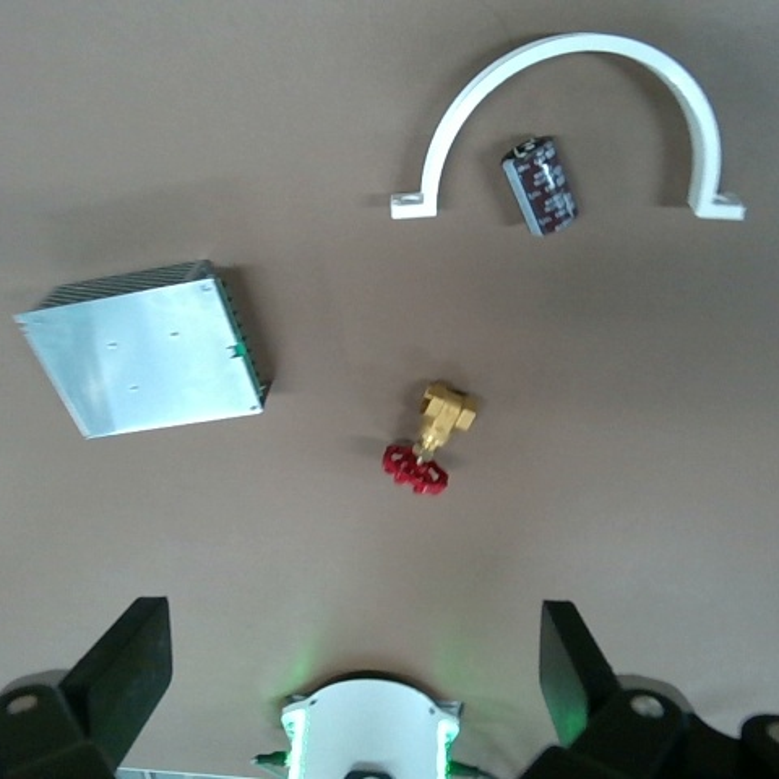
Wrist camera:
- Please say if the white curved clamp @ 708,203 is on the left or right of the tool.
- Right
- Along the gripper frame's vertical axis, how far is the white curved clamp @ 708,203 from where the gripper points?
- Up 153 mm
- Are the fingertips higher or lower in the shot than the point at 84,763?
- Higher
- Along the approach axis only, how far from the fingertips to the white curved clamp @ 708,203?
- 199 mm
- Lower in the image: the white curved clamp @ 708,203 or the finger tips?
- The finger tips
